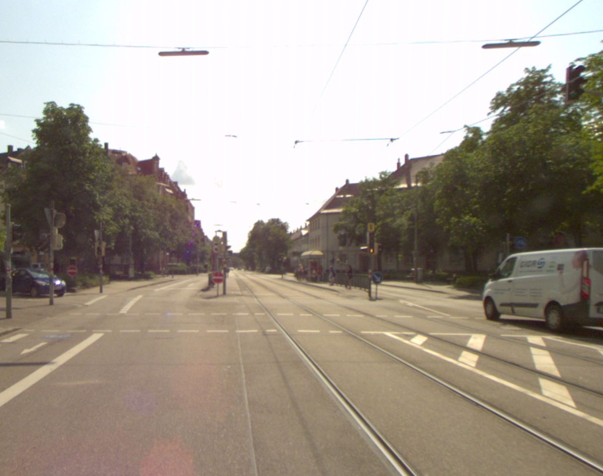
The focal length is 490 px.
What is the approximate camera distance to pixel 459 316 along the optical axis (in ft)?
60.3

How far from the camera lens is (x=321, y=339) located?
11.4 meters

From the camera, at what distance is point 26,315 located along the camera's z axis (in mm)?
14414

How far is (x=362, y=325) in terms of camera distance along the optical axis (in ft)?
47.3

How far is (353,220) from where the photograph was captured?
74707 millimetres

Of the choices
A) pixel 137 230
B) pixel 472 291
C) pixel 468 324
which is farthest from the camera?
pixel 137 230

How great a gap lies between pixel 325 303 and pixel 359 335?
9.95 metres

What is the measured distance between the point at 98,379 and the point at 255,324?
7.41m

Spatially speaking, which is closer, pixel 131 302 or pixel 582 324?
pixel 582 324

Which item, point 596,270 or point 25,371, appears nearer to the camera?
point 25,371

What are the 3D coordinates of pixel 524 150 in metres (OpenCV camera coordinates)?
(12.71, -5.10, 34.20)

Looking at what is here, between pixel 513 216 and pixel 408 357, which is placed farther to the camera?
pixel 513 216

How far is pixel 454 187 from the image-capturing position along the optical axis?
35.1 metres

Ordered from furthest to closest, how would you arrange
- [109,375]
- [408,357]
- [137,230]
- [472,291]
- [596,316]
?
[137,230], [472,291], [596,316], [408,357], [109,375]

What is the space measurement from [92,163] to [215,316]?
22952 mm

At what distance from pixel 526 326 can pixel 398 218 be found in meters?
47.4

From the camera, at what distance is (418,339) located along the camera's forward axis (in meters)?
12.0

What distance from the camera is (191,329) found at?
1286 centimetres

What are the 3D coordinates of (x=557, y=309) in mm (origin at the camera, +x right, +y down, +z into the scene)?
(5637, 1713, 13030)

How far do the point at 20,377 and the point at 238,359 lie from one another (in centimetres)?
379

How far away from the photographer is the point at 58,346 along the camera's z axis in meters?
9.72

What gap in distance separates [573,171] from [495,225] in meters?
5.05

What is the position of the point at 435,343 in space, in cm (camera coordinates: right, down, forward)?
(271, 229, 1142)
